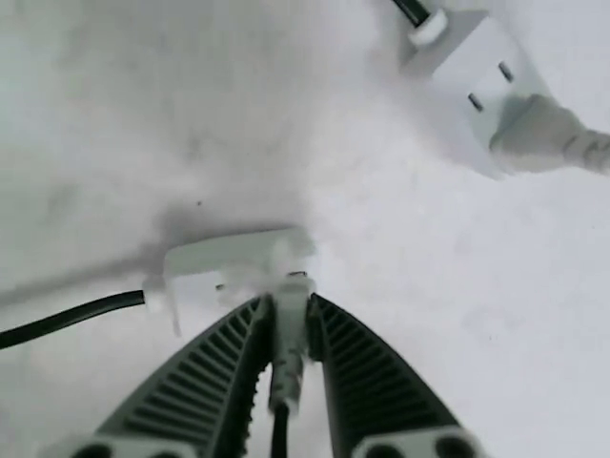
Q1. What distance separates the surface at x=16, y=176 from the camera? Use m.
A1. 0.160 m

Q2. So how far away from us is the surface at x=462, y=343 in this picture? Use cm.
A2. 23.9 cm

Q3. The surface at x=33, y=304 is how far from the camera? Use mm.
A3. 182 mm

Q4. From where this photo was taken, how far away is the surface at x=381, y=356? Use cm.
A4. 10.2 cm

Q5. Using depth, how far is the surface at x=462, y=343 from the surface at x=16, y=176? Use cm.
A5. 22.6 cm

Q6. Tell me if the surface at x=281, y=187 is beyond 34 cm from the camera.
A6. nope

